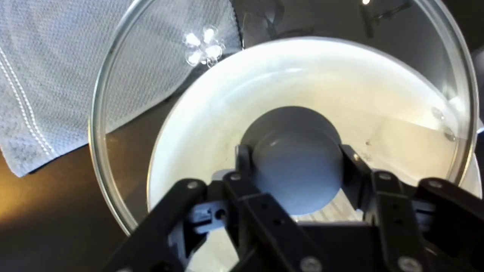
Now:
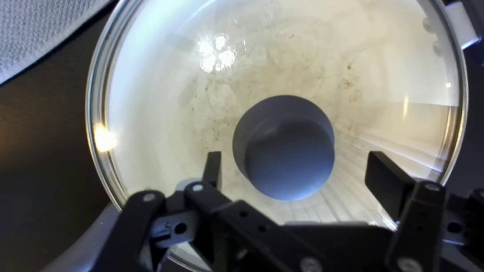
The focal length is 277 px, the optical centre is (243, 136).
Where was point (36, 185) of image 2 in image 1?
[80, 236]
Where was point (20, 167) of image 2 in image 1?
[72, 219]
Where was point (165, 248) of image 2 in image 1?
on the gripper
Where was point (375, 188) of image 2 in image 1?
on the gripper
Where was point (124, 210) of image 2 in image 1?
on the gripper
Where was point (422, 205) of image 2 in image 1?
on the gripper
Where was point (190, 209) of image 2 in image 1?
on the gripper
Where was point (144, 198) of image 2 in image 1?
on the gripper
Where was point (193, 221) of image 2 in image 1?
on the gripper
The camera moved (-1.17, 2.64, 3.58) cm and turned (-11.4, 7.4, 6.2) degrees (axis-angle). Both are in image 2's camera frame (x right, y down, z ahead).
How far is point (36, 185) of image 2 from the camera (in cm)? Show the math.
Same point in image 1: (80, 236)
Lens distortion: small
Corrected for the turn = (80, 236) rotated by (11.4, -7.4, -6.2) degrees = (49, 202)
Disparity in y = 202 - 185 = 17 px
Pixels from centre = 202 - 136 = 66 px
Depth = (focal length * move down - pixels from centre * move ahead) / disparity = (277 * 2.64 - 66 * 3.58) / 17 = (731.28 - 236.28) / 17 = 495 / 17 = 29.1 cm
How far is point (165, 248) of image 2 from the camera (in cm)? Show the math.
Same point in image 1: it moves with the camera, so can't triangulate
Depth: about 11.3 cm
